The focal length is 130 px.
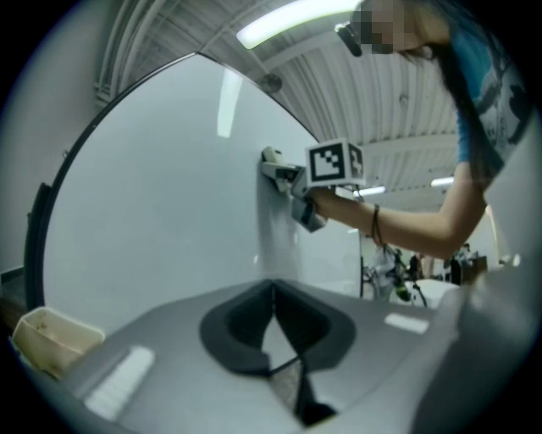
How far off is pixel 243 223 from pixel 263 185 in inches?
4.20

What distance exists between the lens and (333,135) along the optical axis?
1.681 metres

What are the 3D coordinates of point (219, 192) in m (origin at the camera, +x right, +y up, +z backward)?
(-0.093, 0.042, -0.217)

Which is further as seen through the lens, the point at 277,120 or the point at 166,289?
the point at 277,120

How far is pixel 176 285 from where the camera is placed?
0.143 m

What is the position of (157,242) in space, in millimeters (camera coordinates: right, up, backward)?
(-158, -36, -139)

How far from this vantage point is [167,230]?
0.152 metres

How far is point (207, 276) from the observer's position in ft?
0.573

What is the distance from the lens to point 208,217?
196 millimetres

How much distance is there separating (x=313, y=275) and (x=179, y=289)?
13.23 inches

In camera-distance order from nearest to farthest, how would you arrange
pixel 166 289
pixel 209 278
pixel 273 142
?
pixel 166 289
pixel 209 278
pixel 273 142

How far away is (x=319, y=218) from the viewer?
249mm

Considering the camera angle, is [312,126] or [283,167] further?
[312,126]

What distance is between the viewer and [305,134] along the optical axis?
0.529 metres

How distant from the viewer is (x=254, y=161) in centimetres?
28.6

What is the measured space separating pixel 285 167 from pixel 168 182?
0.684 ft

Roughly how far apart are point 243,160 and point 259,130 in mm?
138
